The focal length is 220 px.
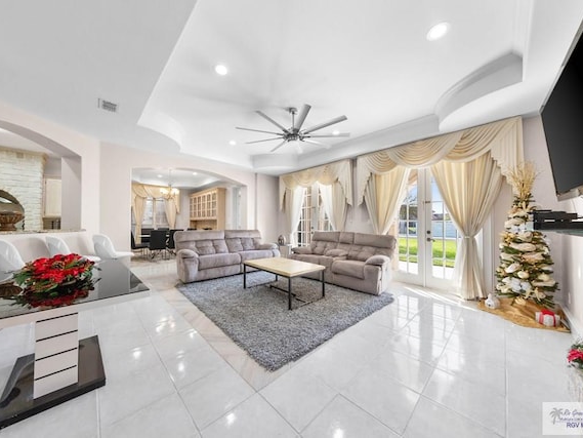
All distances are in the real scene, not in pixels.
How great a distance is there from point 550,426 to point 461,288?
2.47 m

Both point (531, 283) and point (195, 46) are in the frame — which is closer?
point (195, 46)

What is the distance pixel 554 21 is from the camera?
5.30 feet

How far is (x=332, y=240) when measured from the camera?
494cm

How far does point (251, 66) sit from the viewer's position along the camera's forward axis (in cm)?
251

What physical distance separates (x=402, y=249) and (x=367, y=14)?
3.80 metres

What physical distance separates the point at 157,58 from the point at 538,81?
3.77m

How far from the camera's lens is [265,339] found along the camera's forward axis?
7.19 ft

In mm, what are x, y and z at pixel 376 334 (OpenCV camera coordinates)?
(883, 1206, 2334)

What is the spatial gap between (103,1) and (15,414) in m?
2.61

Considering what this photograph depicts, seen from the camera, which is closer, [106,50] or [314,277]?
[106,50]

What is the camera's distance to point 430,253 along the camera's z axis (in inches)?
160

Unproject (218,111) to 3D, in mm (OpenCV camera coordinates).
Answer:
(-1165, -1717, 3582)

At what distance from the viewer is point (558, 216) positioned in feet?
5.72

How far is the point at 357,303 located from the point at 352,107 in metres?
2.92

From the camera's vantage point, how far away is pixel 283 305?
3.04 m

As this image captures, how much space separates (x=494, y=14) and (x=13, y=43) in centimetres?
397

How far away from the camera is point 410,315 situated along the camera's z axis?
111 inches

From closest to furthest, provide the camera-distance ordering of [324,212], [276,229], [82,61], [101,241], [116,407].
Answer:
[116,407] → [82,61] → [101,241] → [324,212] → [276,229]

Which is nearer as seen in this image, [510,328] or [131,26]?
[131,26]

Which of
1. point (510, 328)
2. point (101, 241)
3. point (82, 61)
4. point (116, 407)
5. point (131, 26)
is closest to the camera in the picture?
point (116, 407)

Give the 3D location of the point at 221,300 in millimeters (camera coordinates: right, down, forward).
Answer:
(-1007, 1169, 3229)

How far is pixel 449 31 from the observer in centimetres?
204
